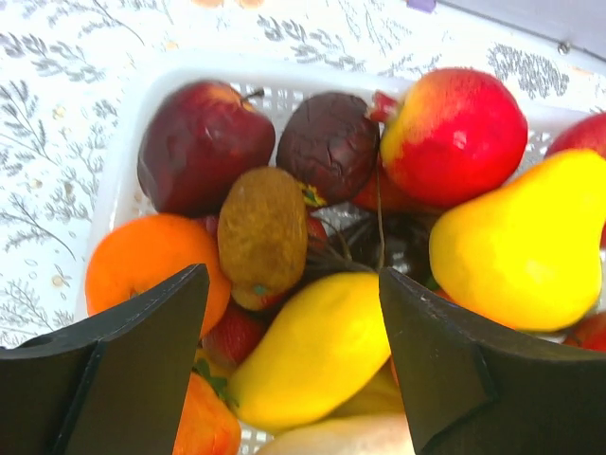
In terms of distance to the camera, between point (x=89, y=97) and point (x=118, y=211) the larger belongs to point (x=89, y=97).
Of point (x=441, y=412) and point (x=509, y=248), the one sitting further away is point (x=509, y=248).
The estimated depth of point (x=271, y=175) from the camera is 0.197 meters.
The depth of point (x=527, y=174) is 0.176 meters.
